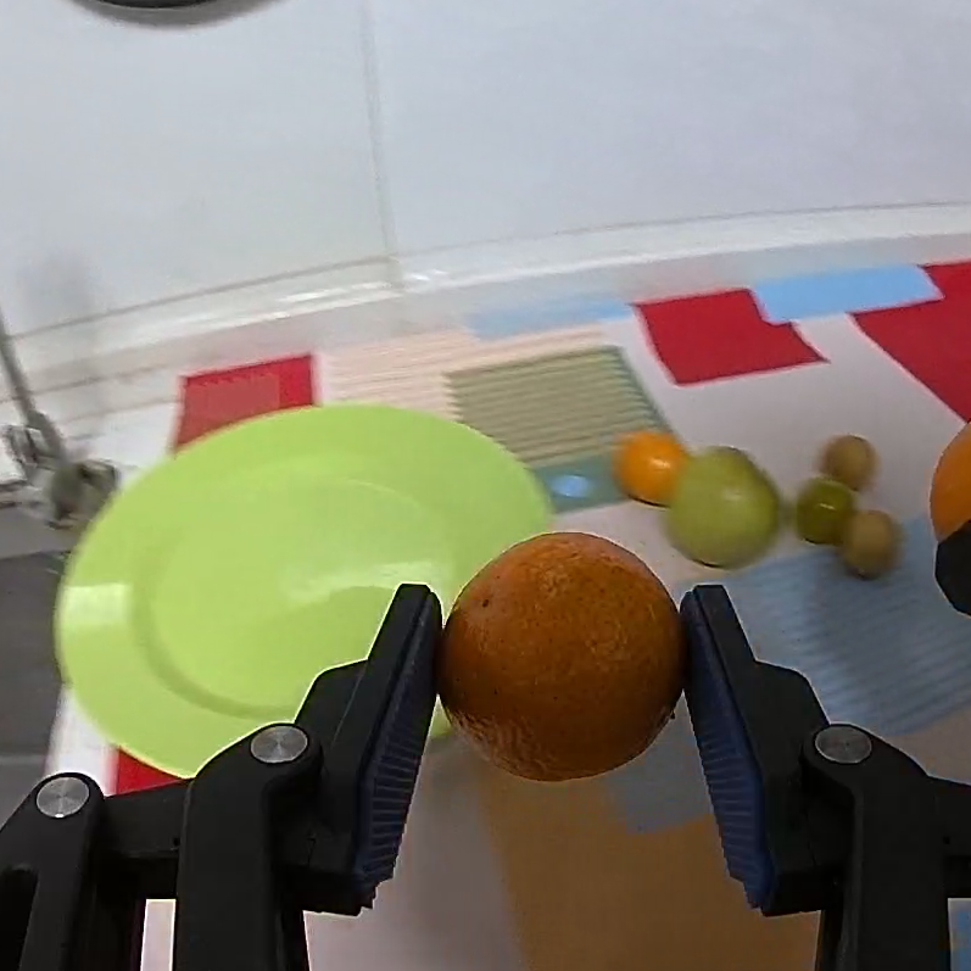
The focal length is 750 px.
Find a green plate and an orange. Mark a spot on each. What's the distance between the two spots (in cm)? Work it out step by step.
Green plate: at (246, 567), depth ≈ 30.9 cm
Orange: at (564, 639), depth ≈ 10.7 cm
Gap in the image plane ≈ 14.4 cm
Depth gap = 30.9 - 10.7 = 20.2 cm
Total distance = √(gap in the image plane² + depth gap²) = √(14.4² + 20.2²) = 24.8 cm
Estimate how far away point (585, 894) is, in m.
0.195
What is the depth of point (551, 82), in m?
0.418
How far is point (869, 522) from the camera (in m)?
0.294
